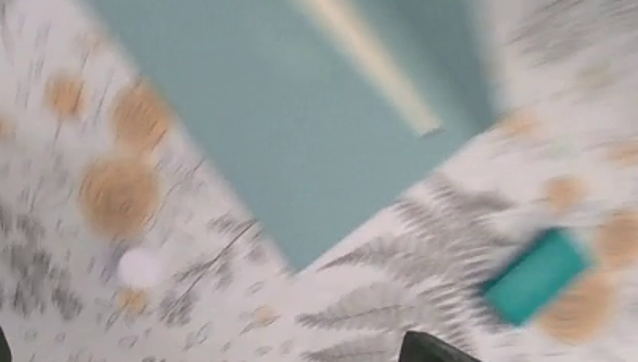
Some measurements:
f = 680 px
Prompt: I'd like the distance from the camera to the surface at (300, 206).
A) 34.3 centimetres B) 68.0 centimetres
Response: A)

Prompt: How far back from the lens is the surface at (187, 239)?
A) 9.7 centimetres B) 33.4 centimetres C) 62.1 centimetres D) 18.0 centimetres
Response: B)

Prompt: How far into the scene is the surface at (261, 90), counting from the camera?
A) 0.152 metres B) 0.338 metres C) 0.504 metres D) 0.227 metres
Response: B)

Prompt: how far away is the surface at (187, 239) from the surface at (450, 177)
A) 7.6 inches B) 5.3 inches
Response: B)

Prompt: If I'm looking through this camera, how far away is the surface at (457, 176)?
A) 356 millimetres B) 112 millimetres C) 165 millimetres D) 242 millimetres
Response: A)

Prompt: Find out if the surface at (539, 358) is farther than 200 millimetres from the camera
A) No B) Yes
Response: B)

